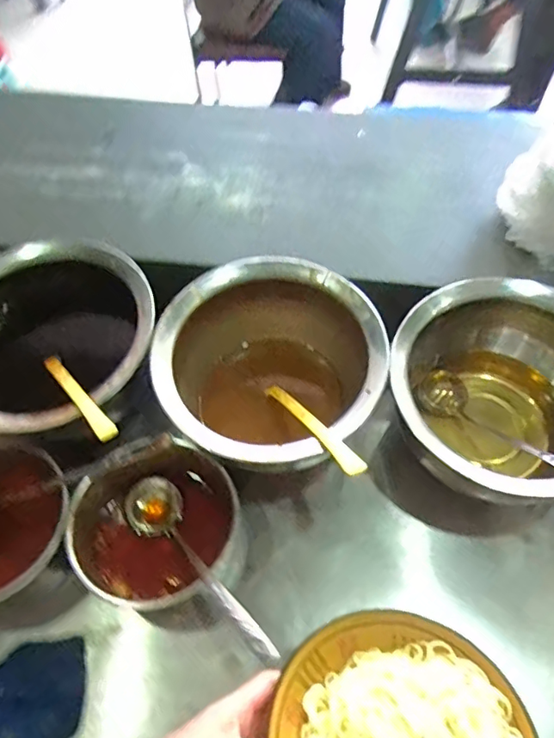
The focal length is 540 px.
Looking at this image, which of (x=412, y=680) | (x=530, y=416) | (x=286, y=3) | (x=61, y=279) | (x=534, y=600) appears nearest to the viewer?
(x=412, y=680)

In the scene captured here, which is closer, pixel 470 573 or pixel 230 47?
pixel 470 573

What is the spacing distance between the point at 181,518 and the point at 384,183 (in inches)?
20.43

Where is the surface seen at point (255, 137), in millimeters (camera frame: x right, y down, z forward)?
(-33, -360, 836)

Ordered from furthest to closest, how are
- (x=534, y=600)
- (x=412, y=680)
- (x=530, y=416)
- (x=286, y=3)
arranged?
(x=286, y=3) → (x=530, y=416) → (x=534, y=600) → (x=412, y=680)

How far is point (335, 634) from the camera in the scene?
0.40m

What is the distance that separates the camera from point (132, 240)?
72.9cm

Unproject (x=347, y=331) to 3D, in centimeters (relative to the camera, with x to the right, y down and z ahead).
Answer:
(9.2, -4.8, 69.8)

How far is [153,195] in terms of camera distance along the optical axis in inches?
29.44

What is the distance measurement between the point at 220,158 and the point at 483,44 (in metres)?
1.66

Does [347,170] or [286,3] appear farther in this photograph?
[286,3]

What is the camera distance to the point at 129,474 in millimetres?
588

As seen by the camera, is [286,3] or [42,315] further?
[286,3]

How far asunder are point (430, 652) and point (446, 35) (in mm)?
2078

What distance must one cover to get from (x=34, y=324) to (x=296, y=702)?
2.019 feet

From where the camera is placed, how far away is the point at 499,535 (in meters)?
0.63

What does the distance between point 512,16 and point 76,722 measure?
7.660 ft

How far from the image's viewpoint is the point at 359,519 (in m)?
0.65

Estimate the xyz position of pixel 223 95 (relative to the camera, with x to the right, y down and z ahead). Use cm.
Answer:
(-19.7, -100.0, 197.3)

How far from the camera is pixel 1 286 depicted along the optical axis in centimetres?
68.6

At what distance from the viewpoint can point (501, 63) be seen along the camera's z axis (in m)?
1.98

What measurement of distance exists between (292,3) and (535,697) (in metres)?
1.97

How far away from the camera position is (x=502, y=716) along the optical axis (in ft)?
1.16
